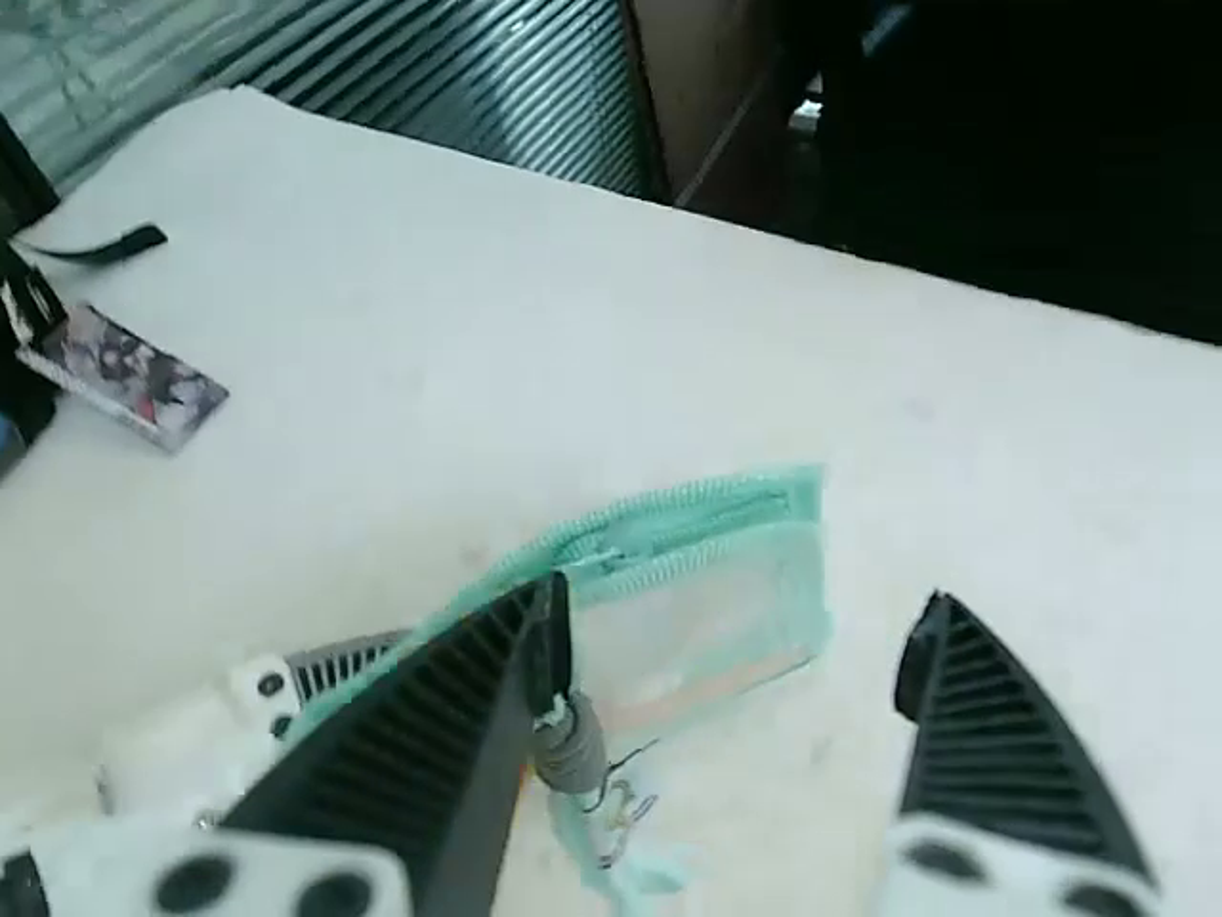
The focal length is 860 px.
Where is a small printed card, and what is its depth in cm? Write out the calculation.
Position in the image: (125, 373)
Endpoints: (53, 332), (201, 423)
Apparent size = sqrt((201 - 53)^2 + (423 - 332)^2) = 174 px
Real size ≈ 9.6 cm
Distance = focal length * real size / apparent size = 860 * 9.6 / 174 = 47.4 cm
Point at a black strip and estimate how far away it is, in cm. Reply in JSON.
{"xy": [138, 241], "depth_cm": 61.2}
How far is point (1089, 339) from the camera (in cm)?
49.6
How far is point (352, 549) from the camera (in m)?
0.451
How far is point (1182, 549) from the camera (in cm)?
41.0
